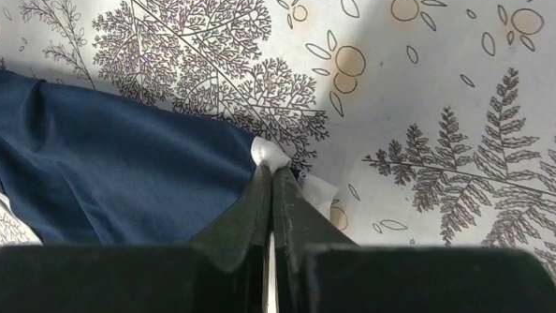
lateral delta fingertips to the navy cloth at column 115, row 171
left by 7.4 centimetres
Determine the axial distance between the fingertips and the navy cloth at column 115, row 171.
2.2 centimetres
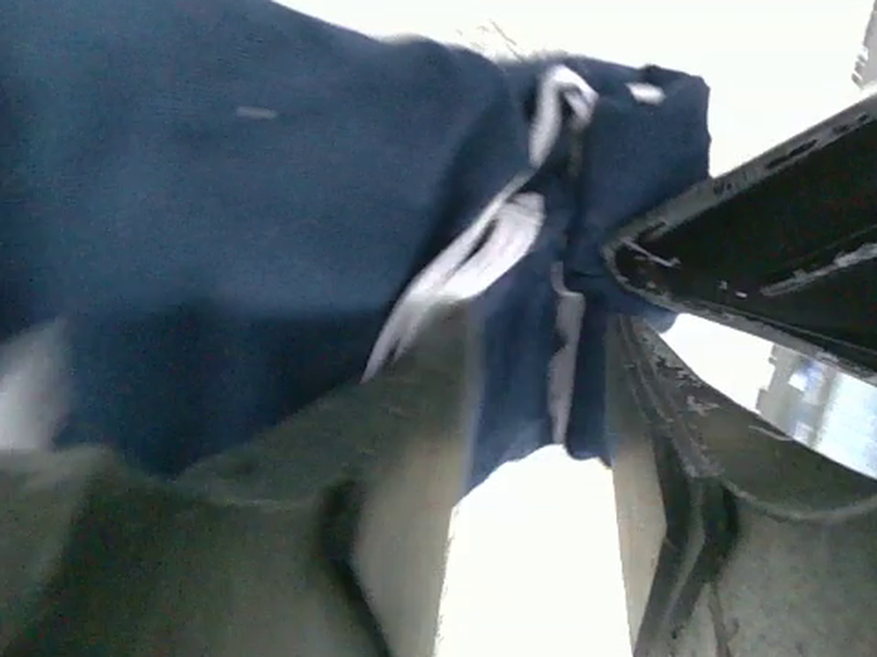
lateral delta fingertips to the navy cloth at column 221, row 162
left by 4.2 centimetres
